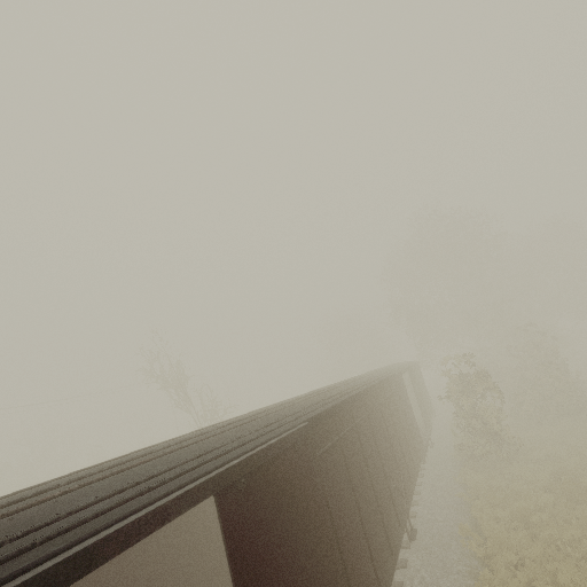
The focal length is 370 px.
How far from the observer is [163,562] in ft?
20.5

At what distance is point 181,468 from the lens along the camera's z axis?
11.7 feet

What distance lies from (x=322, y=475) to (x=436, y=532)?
317 inches

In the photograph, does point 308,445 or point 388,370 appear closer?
point 308,445

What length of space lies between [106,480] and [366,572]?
500 cm

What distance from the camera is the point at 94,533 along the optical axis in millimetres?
2239

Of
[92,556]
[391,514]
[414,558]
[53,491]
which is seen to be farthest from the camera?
[414,558]

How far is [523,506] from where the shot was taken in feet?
35.8

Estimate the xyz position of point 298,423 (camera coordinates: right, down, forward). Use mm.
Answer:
(78, 2025, 5457)

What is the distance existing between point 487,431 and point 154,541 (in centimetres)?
1467

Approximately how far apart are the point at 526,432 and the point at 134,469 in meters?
23.0

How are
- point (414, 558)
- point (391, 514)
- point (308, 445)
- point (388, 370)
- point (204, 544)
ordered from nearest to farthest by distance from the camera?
point (308, 445), point (204, 544), point (391, 514), point (414, 558), point (388, 370)

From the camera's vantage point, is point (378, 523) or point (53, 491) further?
point (378, 523)

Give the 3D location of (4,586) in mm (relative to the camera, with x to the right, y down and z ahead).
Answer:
(-1475, 1501, 1734)

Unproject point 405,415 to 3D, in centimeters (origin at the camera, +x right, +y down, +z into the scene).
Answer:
(443, 494, 1422)

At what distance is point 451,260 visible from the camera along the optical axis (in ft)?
114

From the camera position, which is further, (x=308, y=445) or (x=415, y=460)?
(x=415, y=460)

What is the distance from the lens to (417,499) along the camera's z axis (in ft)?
44.4

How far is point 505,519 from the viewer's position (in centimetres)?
1139

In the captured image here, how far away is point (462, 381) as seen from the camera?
55.8 feet
